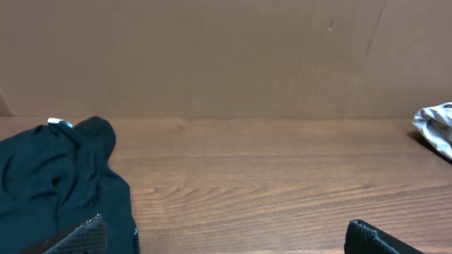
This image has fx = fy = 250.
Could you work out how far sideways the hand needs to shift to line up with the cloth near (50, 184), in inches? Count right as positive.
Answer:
-9.2
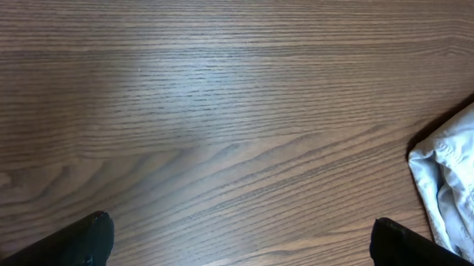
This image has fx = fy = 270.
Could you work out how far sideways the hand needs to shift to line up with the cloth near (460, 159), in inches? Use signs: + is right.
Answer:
+10.3
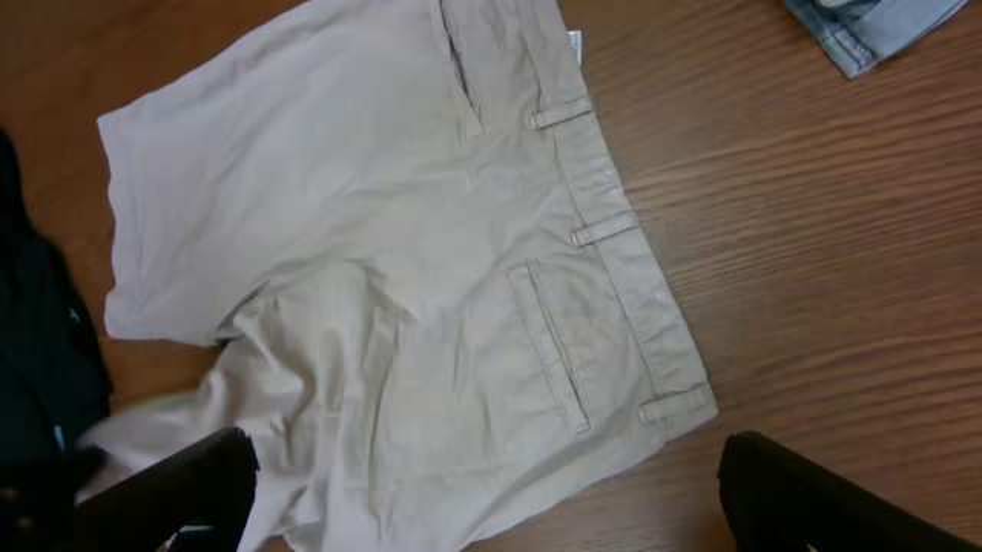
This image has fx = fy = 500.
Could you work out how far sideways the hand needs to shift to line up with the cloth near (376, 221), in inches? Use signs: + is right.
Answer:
-4.2
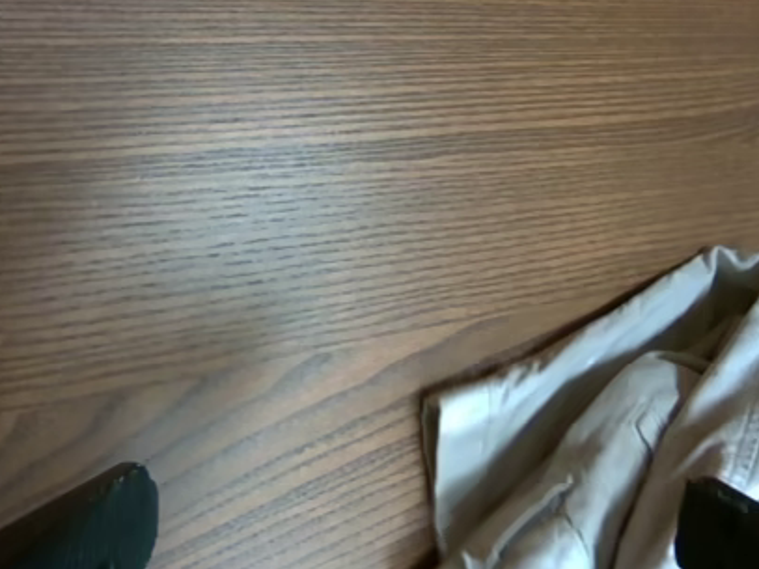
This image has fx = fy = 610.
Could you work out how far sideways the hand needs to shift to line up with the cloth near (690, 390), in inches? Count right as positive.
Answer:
+6.0
